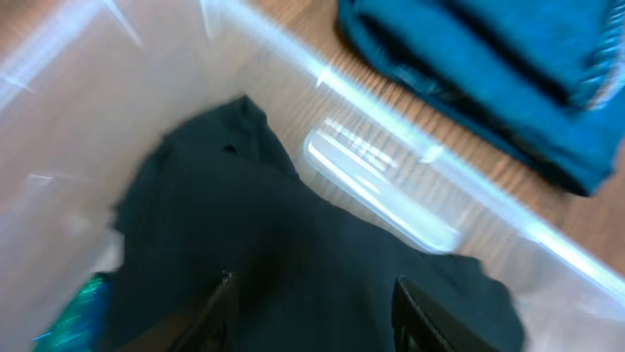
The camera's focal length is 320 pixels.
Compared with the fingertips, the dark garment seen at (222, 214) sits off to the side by 3.8 cm to the left.
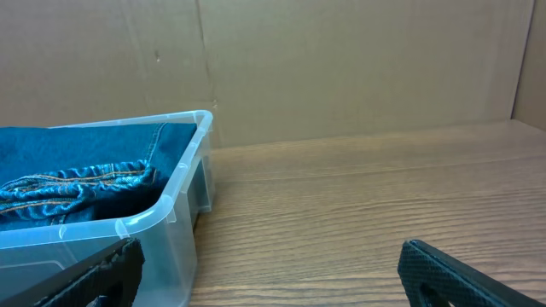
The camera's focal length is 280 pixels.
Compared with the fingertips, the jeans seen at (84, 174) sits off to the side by 18.6 cm to the left.
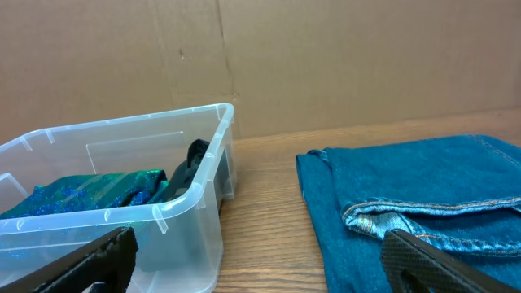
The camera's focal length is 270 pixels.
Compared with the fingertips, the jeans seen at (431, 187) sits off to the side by 20.6 cm to the right.
